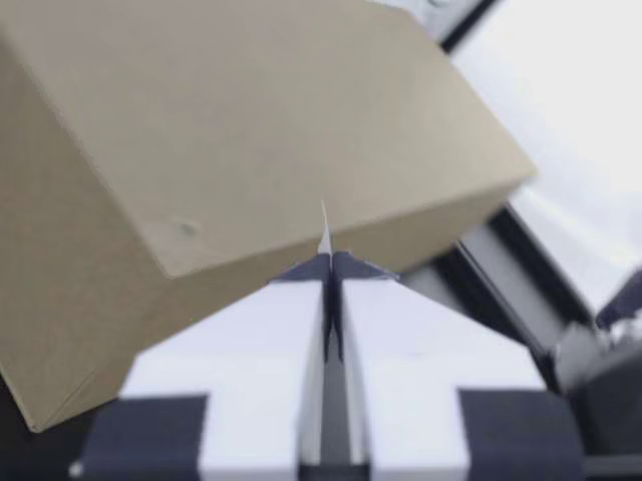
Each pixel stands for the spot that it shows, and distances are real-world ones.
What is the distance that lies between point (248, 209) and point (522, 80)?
0.570m

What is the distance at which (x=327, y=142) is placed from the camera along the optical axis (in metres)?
0.325

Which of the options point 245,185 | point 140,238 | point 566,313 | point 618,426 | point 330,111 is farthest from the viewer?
point 566,313

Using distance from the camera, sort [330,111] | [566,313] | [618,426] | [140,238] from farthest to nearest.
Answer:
1. [566,313]
2. [618,426]
3. [330,111]
4. [140,238]

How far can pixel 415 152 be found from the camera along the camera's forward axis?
38.9 cm

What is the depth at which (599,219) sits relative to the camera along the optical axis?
818 millimetres

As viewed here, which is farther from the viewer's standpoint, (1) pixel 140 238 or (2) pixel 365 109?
(2) pixel 365 109

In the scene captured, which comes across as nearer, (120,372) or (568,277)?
(120,372)

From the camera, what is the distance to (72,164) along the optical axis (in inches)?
8.54

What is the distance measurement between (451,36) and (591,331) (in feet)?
1.162

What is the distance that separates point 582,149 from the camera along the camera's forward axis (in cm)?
76.5

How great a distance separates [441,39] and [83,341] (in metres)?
0.582

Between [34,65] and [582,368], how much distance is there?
51.8 cm

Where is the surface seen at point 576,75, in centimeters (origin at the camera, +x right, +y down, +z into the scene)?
(26.4, -18.2, 71.8)

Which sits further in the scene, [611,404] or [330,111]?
[611,404]

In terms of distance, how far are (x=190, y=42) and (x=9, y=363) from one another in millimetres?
162

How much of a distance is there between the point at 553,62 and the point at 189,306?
605mm

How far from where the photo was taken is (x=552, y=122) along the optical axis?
0.754 metres

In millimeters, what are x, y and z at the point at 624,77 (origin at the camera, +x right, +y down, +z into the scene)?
(313, -177, 705)

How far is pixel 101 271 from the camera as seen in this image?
22.0cm

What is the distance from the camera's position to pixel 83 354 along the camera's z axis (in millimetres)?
237

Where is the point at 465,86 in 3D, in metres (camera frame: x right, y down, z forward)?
(0.104, -0.125, 0.530)

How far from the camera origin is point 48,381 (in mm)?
253
